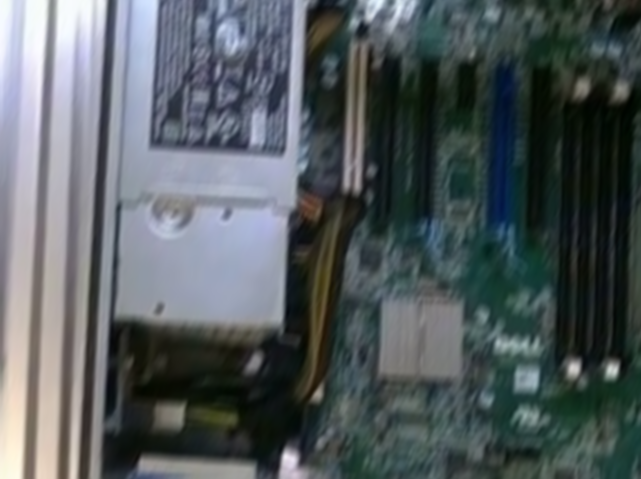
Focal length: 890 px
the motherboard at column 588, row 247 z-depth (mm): 505
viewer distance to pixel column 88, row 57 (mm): 507
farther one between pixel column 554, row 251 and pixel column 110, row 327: pixel column 554, row 251
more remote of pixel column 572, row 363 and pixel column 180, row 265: pixel column 572, row 363
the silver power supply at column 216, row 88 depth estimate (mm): 339
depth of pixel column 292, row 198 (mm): 336
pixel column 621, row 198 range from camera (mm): 513
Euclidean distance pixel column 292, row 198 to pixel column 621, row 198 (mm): 248
